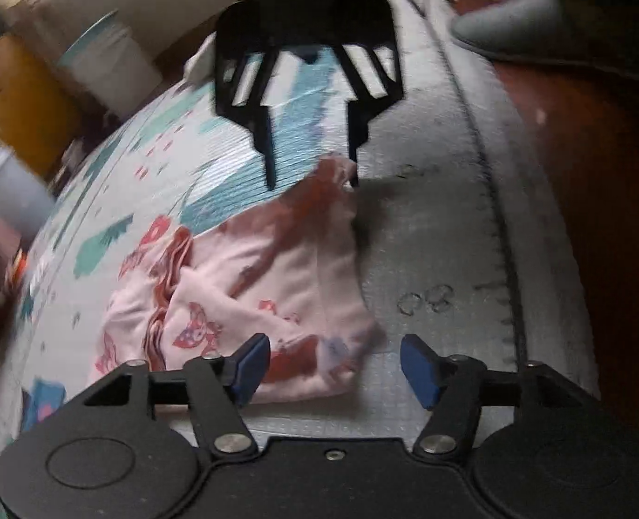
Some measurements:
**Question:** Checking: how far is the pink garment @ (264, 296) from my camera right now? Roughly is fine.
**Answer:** about 183 millimetres

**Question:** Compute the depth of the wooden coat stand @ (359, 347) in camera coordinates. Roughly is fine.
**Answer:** not found

